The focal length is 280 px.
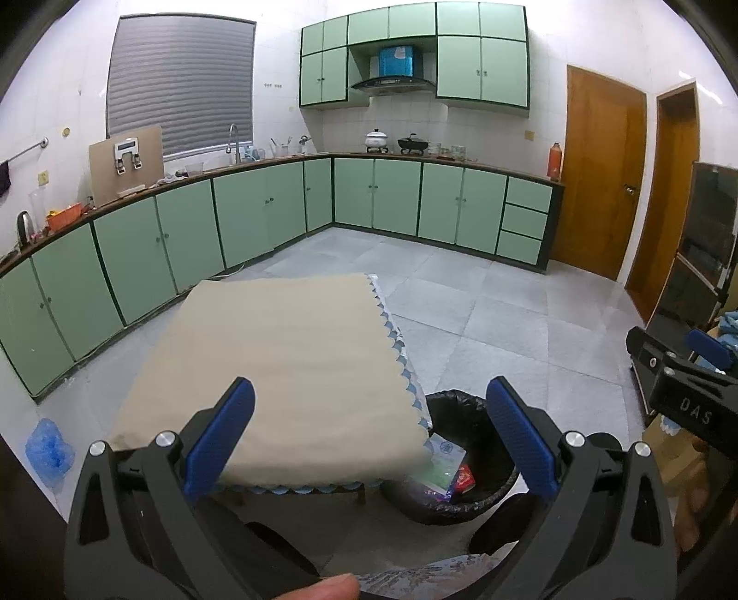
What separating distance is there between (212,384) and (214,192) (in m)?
1.67

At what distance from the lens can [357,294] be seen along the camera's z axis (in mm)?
732

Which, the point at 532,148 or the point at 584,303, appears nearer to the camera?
the point at 584,303

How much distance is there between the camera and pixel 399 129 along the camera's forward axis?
2.65 meters

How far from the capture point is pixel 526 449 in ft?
0.27

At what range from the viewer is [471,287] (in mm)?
1884

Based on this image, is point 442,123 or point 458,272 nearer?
point 458,272

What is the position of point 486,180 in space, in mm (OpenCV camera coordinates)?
(938, -988, 2018)

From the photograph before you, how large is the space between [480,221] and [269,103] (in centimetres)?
238.4

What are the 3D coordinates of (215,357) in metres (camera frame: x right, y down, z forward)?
(-0.321, 0.113, 0.517)

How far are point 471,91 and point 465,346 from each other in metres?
2.05

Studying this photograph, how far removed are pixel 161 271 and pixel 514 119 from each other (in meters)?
3.18

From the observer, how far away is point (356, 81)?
231.0 centimetres

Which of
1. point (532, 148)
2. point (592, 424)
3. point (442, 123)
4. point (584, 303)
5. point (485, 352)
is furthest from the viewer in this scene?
point (442, 123)

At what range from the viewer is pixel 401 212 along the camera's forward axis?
8.347 feet

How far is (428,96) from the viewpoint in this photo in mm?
2315

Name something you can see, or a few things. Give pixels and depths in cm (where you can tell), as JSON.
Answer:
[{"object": "blue plastic wad", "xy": [49, 450]}, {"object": "bin", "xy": [472, 459], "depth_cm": 70.2}]

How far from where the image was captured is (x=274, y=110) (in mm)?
2331
